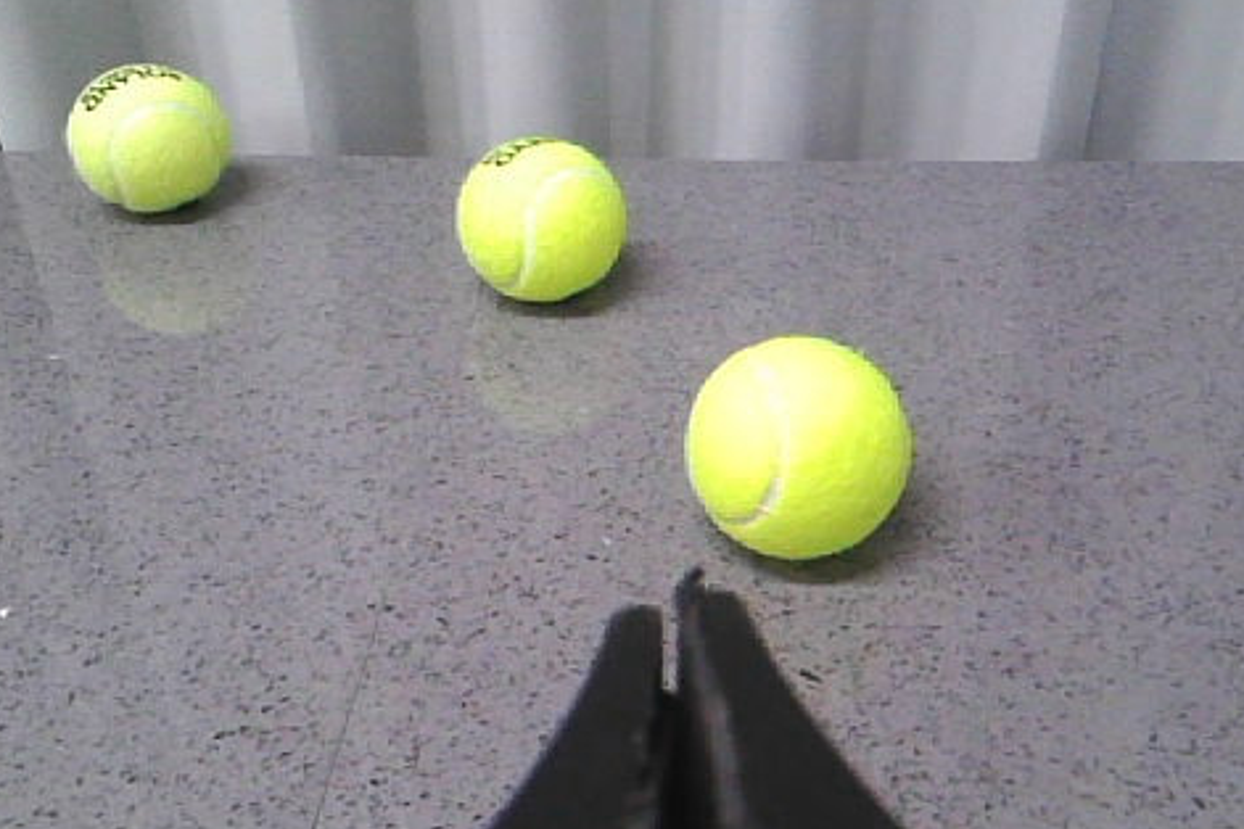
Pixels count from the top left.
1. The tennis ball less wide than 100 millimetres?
yep
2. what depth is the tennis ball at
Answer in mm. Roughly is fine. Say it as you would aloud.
three hundred sixty-three millimetres
